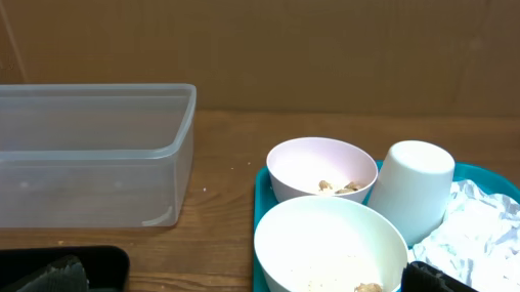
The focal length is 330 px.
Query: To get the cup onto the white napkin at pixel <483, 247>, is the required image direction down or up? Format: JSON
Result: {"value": "down"}
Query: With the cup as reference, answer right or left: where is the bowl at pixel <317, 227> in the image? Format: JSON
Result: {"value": "left"}
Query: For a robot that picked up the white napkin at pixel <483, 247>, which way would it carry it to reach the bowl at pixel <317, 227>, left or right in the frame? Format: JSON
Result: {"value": "left"}
